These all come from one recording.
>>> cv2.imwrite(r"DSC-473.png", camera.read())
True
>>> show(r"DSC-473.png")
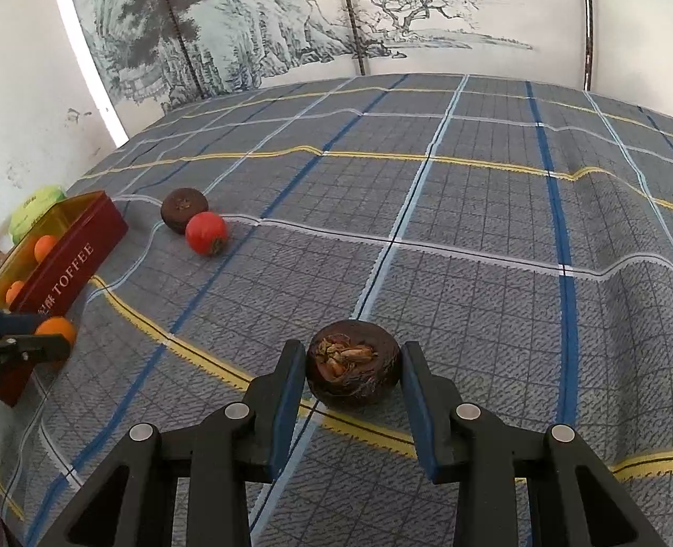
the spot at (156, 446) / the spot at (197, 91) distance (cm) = 100.9
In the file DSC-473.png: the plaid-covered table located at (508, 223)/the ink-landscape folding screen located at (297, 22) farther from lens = ink-landscape folding screen
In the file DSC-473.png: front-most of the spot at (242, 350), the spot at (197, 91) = spot at (242, 350)
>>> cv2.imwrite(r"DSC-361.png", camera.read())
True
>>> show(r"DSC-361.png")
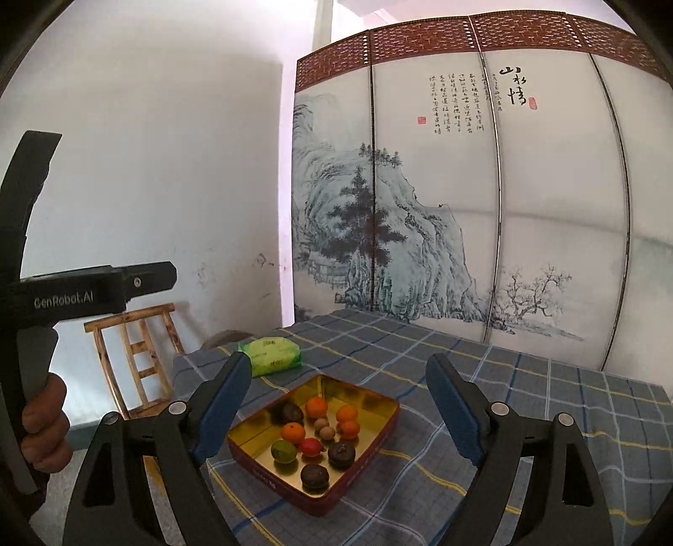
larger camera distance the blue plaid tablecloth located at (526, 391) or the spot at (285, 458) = blue plaid tablecloth located at (526, 391)
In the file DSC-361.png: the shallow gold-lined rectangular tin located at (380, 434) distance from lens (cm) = 32.9
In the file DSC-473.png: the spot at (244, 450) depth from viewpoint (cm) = 7.0
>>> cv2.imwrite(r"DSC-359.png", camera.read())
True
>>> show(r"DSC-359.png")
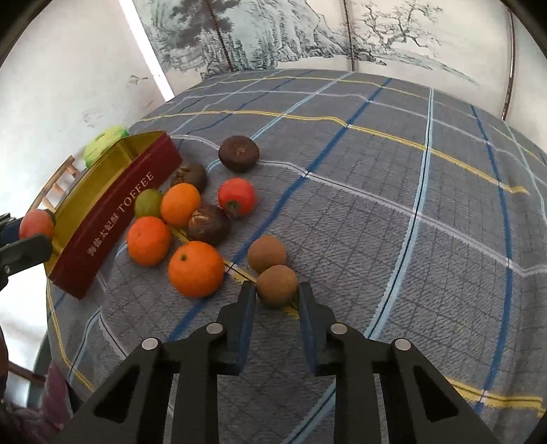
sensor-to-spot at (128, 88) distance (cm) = 81.4
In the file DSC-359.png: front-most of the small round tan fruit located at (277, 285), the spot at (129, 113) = small round tan fruit located at (277, 285)
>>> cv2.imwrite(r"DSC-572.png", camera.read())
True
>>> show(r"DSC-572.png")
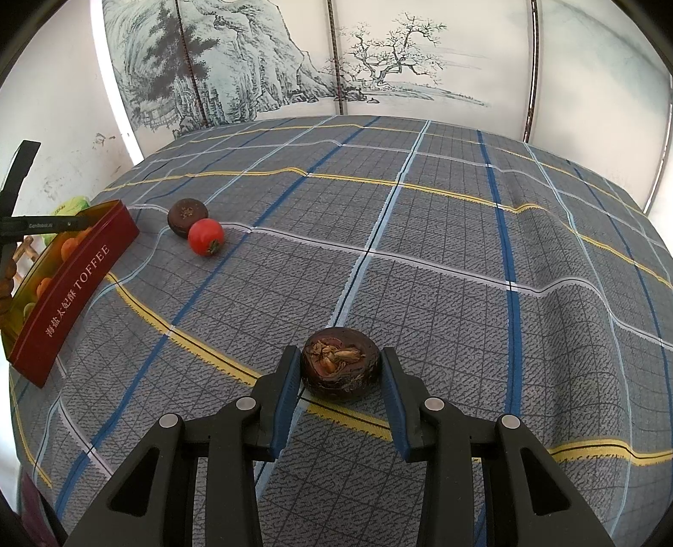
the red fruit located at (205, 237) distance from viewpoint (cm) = 18.8
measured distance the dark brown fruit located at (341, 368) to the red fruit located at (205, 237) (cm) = 15.0
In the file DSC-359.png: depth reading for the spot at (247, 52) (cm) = 63.1
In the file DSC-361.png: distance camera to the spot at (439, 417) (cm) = 41.1
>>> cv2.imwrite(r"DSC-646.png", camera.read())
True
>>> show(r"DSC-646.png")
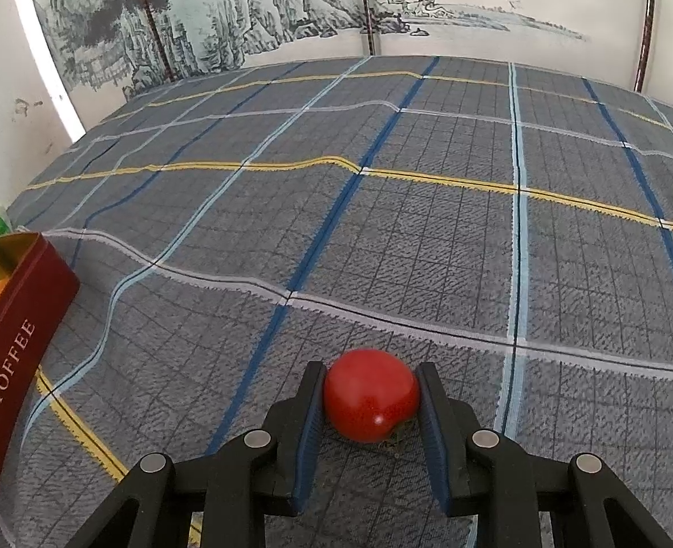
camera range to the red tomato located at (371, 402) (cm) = 9.9
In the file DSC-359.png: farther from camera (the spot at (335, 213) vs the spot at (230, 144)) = spot at (230, 144)
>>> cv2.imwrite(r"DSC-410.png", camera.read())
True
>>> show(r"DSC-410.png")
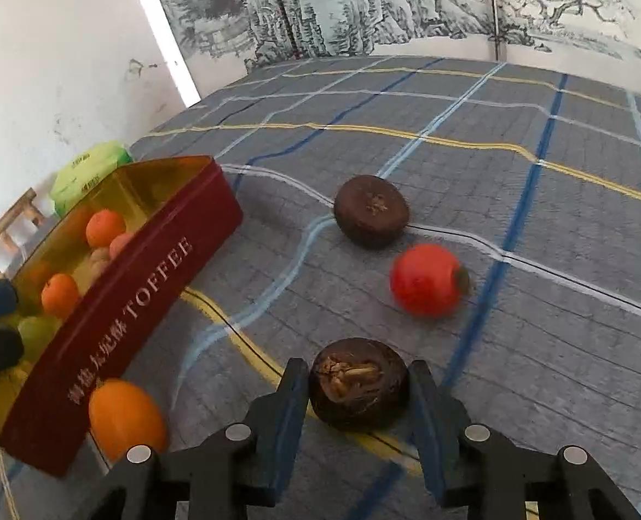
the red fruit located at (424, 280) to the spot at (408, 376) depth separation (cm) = 2.2
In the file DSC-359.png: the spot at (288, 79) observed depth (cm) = 43.6
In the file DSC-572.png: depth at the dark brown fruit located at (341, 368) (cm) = 10.8
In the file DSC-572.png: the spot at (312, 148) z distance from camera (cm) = 35.8
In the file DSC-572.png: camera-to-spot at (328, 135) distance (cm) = 40.2
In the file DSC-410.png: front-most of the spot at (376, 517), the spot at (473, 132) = spot at (376, 517)
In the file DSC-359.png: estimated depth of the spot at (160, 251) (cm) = 15.5
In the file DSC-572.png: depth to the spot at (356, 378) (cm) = 10.6
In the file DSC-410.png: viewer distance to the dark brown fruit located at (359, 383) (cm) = 10.6
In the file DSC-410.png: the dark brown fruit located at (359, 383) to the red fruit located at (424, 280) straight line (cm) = 5.0
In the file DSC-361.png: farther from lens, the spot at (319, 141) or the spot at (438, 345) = spot at (319, 141)
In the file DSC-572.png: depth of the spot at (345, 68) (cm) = 53.6
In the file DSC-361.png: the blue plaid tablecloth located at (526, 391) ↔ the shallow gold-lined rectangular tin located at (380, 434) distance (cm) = 39.5
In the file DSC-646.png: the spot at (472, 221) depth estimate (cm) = 18.0
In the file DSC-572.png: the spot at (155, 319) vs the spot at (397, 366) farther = spot at (155, 319)
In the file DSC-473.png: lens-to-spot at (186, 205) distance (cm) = 24.7
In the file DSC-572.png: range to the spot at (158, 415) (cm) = 10.9
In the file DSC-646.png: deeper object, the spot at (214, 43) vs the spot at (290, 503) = spot at (214, 43)
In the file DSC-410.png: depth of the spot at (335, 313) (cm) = 15.7
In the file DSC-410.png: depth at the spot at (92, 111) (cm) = 86.2
